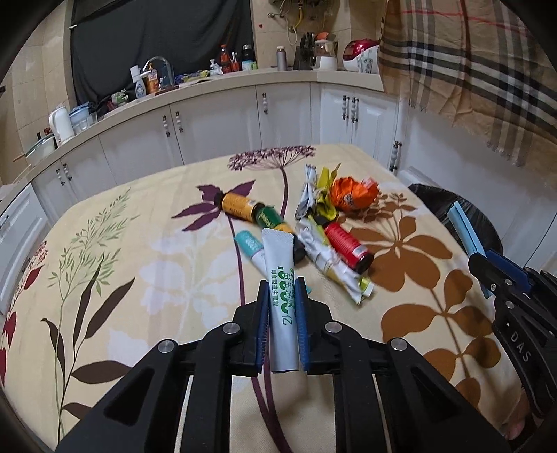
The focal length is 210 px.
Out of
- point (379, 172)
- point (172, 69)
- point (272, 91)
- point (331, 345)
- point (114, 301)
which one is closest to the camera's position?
point (331, 345)

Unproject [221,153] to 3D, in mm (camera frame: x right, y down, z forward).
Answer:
(-320, -432, 1063)

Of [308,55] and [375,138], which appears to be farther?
[308,55]

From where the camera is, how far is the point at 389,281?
0.173 m

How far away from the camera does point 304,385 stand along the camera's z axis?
0.118 meters

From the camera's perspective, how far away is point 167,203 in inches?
11.61

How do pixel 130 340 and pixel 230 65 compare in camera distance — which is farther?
pixel 230 65

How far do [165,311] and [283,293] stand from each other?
12.3 centimetres

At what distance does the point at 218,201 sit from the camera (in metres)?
0.260

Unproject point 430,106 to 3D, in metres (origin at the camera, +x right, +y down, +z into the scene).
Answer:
(0.385, -0.328, 0.375)

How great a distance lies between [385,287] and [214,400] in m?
0.167

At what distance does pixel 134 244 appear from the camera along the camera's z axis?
23.1 cm

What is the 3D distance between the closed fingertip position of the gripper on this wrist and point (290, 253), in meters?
0.024

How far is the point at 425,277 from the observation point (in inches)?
6.68

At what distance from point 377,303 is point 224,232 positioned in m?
0.174

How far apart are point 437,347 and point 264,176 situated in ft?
1.030

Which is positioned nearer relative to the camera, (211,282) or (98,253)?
(211,282)

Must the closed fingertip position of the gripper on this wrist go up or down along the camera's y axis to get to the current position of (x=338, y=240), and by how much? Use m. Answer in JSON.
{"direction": "up", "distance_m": 0.029}

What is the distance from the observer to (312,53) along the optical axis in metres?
1.012

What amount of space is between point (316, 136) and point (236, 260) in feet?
3.780

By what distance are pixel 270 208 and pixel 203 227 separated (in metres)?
0.086

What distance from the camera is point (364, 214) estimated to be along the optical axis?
0.799 feet

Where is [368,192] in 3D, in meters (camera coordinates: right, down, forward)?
(0.093, -0.045, 0.213)

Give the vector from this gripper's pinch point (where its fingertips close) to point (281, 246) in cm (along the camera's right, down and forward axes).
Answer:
(0.0, -2.6, 0.9)

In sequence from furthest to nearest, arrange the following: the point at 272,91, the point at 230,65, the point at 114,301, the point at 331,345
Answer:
the point at 230,65 → the point at 272,91 → the point at 114,301 → the point at 331,345

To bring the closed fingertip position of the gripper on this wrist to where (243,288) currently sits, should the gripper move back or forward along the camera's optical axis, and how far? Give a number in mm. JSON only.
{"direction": "forward", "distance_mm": 51}

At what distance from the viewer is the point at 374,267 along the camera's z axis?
7.33 inches
